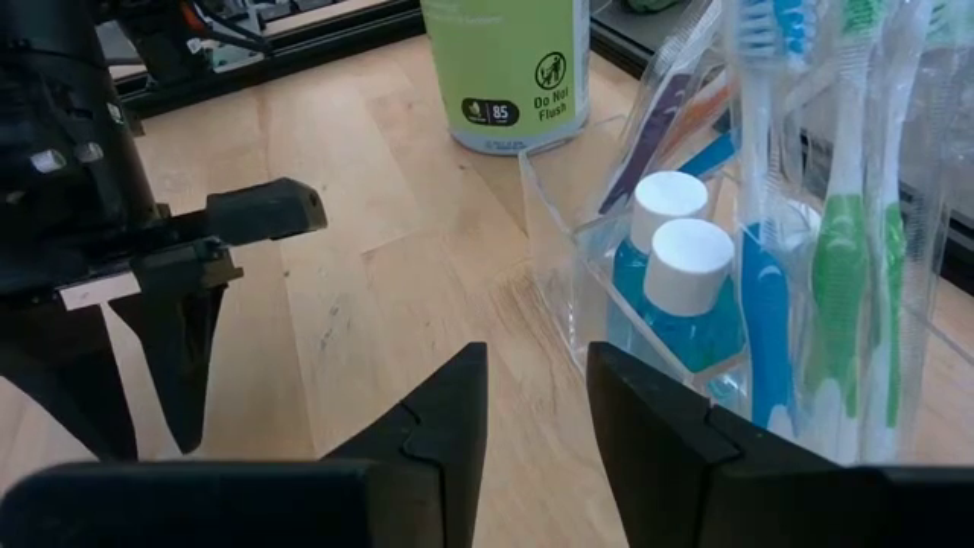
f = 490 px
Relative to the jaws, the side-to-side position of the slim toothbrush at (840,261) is 8 cm to the right.
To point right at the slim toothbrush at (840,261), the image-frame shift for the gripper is up.
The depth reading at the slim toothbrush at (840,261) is 12 cm.
